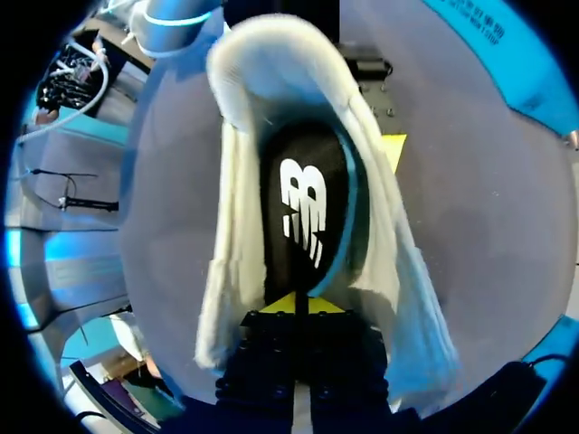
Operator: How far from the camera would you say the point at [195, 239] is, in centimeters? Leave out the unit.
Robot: 17.9
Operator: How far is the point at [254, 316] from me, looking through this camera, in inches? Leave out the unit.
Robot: 3.3
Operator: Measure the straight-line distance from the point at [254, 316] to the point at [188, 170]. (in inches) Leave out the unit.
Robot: 7.1
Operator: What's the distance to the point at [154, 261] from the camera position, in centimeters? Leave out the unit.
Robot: 19.7
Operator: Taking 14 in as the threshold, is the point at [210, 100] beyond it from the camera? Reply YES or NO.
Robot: NO.
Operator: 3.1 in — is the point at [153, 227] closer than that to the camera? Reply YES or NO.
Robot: NO.
